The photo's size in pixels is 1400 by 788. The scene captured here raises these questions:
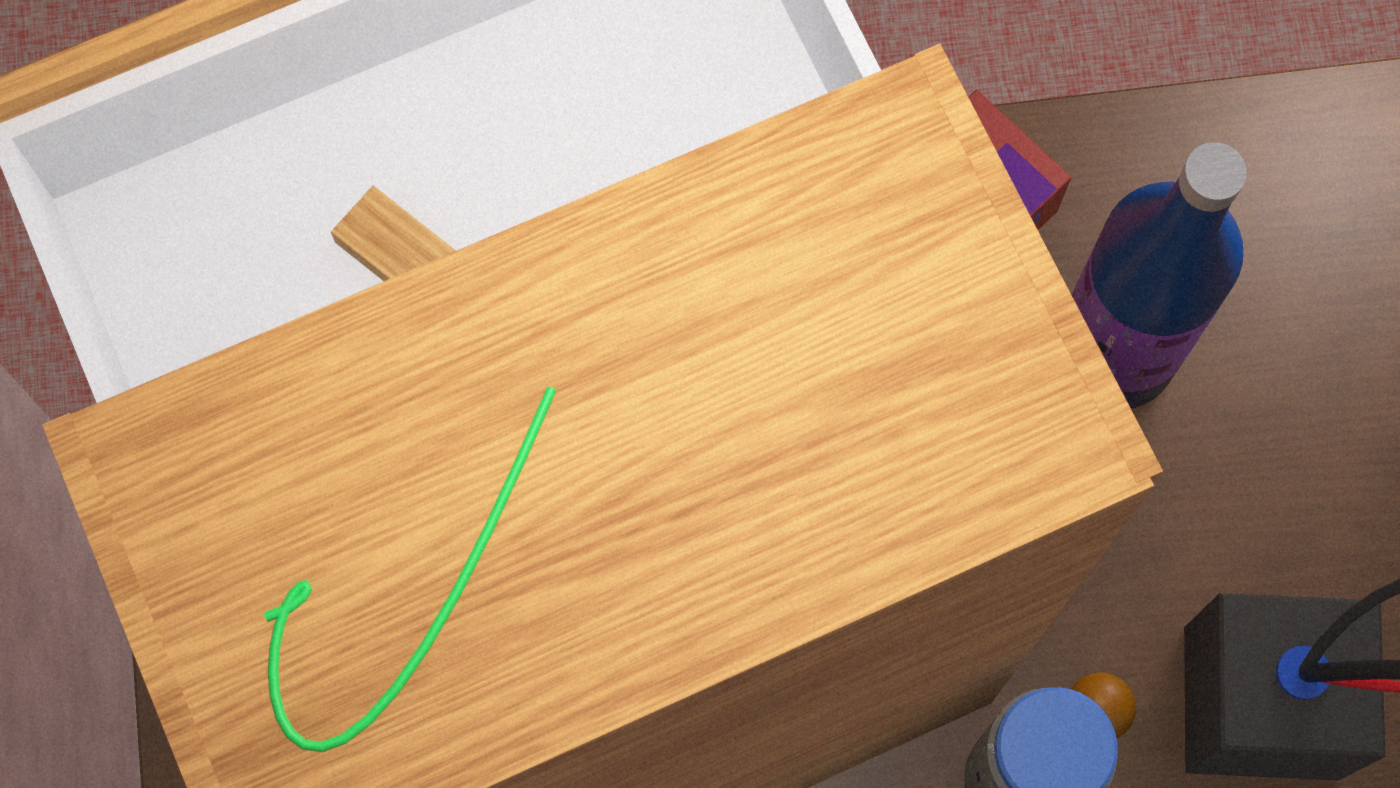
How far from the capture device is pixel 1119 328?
4.525ft

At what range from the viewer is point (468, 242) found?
108.6 centimetres

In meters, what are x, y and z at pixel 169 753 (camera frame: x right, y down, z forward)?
(-0.306, 0.208, 1.453)

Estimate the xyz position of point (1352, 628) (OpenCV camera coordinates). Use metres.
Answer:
(0.355, 0.128, 1.371)

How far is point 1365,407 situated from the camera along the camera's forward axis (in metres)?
1.514

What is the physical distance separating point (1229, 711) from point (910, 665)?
0.297 m

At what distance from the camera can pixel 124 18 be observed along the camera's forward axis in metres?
2.405

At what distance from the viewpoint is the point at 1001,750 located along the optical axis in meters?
1.316

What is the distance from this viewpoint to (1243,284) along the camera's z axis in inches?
60.44

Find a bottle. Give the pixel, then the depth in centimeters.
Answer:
(1163, 271), 131.0 centimeters

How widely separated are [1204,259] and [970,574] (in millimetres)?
402

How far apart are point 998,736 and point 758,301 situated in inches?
16.87

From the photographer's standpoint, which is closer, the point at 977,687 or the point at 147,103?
the point at 147,103

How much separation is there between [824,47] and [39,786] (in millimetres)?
997

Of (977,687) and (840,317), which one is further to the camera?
(977,687)

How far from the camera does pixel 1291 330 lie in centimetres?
152.7

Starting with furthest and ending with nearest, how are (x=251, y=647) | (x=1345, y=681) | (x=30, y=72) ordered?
(x=1345, y=681) > (x=30, y=72) > (x=251, y=647)

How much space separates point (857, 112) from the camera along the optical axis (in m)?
0.995
